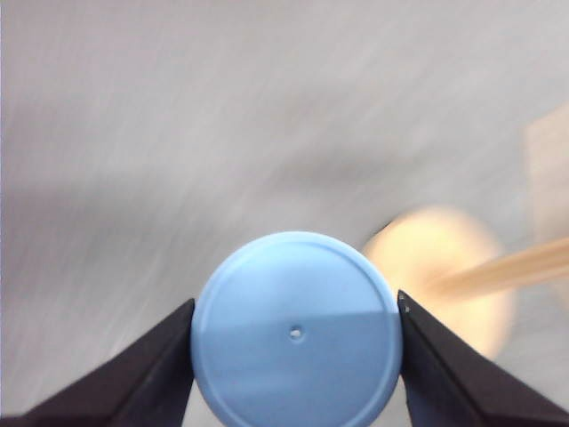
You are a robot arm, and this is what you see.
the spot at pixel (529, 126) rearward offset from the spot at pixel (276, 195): 13 cm
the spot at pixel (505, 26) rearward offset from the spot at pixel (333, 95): 12 cm
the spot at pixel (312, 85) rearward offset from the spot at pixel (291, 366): 33 cm
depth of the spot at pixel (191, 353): 11 cm
